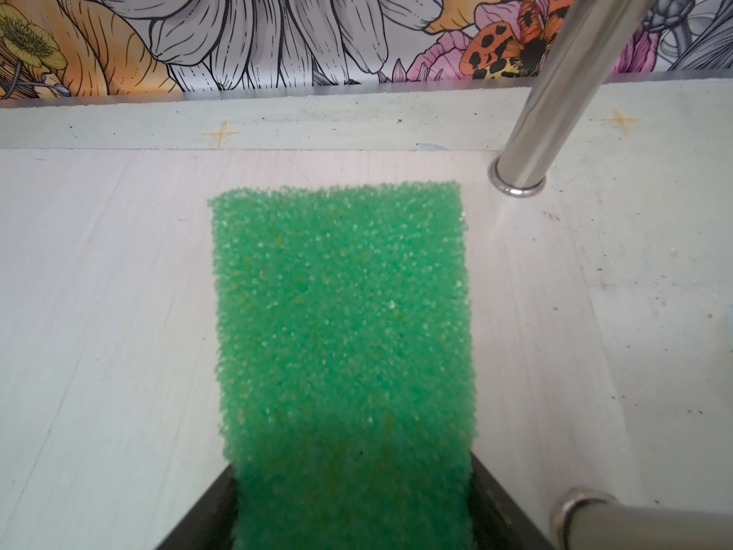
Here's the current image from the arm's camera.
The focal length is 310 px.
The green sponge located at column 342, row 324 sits 75 millimeters from the camera.
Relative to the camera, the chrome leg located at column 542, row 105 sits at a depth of 144 millimeters.
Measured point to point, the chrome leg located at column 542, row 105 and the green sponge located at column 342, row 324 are 136 millimeters apart.
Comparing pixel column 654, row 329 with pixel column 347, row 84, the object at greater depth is pixel column 347, row 84.
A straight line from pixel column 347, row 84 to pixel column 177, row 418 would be 359 millimeters long.
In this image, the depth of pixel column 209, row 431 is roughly 119 millimeters.
